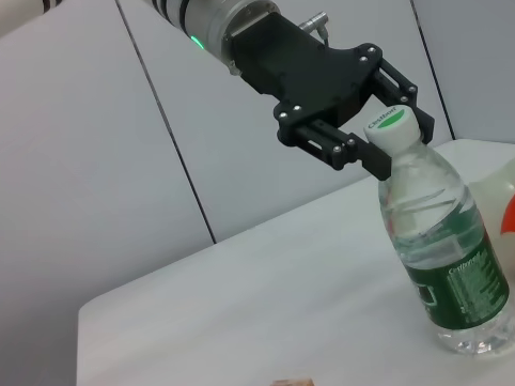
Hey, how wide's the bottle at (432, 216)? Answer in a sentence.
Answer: A gripper closing on the bottle at (432, 216) needs an opening of about 58 millimeters.
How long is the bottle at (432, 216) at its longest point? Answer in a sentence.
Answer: Along its longest axis, the bottle at (432, 216) measures 172 millimeters.
